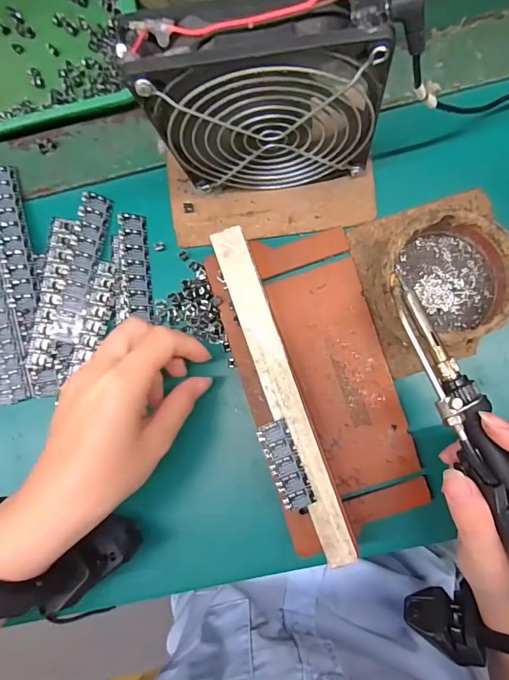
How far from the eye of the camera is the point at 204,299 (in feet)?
0.977

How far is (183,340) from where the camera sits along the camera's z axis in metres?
0.255

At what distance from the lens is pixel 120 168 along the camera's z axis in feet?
1.082

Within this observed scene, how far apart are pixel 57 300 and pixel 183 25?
0.188 metres

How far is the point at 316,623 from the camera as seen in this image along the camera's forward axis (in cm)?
31.8

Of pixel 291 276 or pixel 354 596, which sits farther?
pixel 354 596

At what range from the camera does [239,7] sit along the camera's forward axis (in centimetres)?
19.1

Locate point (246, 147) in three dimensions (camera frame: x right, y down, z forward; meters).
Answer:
(-0.003, -0.109, 0.253)

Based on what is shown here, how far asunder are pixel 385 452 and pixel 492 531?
3.44 inches

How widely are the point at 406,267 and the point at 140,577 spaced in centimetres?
29.0

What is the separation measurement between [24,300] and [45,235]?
1.98 inches

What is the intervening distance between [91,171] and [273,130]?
0.158 m

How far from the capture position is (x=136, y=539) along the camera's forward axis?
27.4 cm

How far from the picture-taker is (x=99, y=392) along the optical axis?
222 millimetres

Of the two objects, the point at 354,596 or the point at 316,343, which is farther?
the point at 354,596

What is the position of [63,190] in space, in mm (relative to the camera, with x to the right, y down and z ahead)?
(-138, -107, 334)

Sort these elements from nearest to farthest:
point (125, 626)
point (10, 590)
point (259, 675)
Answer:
1. point (10, 590)
2. point (259, 675)
3. point (125, 626)

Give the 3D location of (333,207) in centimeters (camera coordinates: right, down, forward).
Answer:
(5.7, -9.2, 30.0)

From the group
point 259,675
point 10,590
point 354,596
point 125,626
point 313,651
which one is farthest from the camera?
point 125,626

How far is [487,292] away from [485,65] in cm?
15.9

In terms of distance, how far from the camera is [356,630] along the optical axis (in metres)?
0.322

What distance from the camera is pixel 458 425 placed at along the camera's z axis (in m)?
0.193

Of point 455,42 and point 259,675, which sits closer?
point 259,675
